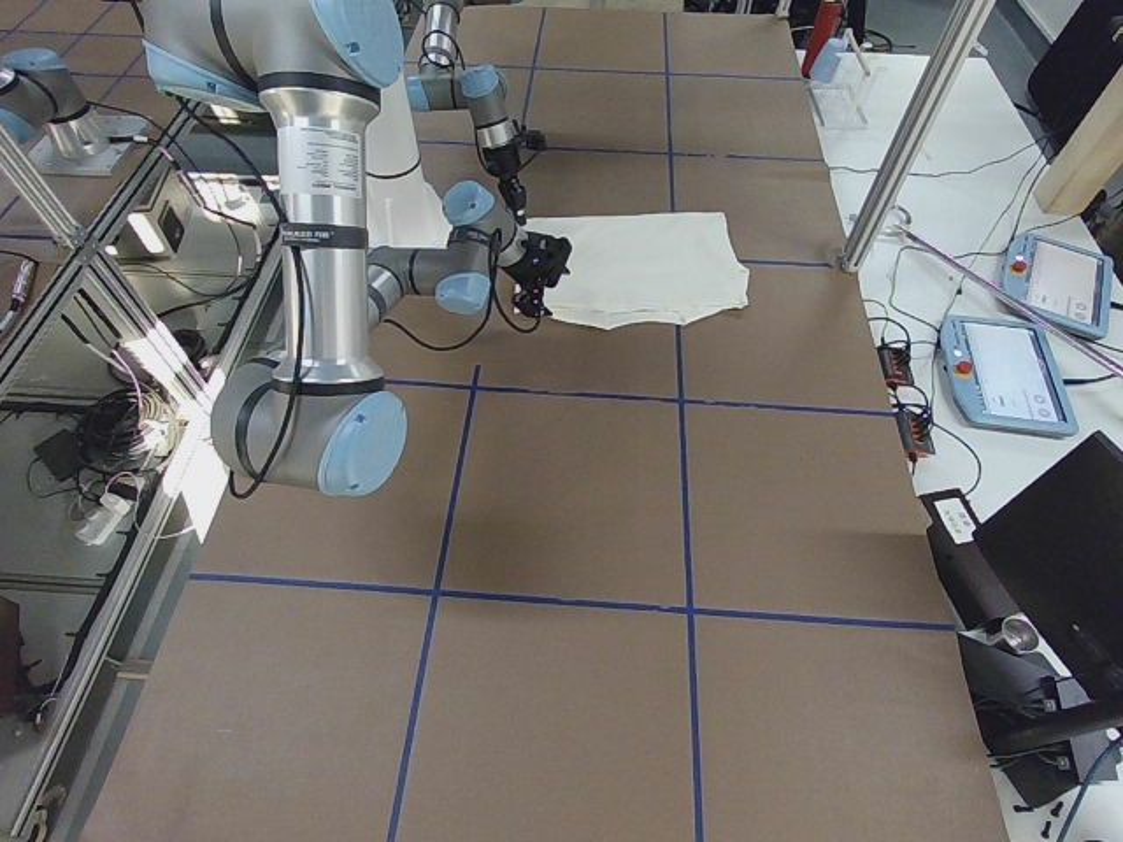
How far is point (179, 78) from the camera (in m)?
0.636
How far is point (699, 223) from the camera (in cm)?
148.9
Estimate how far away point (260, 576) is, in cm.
103.0
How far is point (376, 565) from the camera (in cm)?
104.3
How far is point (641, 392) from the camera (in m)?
1.244
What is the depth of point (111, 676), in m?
1.739
